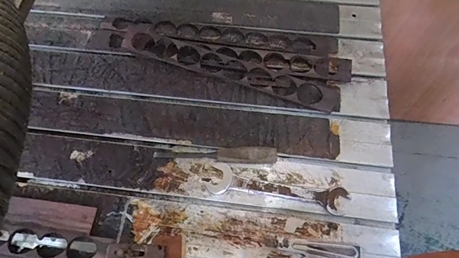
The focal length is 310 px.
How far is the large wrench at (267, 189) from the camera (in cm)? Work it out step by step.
Edge pixels: (204, 183), (344, 211)
Real size parallel to the image plane ≈ 25.7 cm
Size in the image = √((344 − 204)² + (211 − 183)²) = 143 px
Distance from the camera = focal length × real size / size in the image = 310 × 25.7 / 143 = 55.7 cm
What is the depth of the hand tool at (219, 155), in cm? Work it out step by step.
Edge pixels: (153, 155), (277, 155)
Real size parallel to the image plane ≈ 23.2 cm
Size in the image = 277 − 153 = 124 px
Distance from the camera = focal length × real size / size in the image = 310 × 23.2 / 124 = 58.0 cm
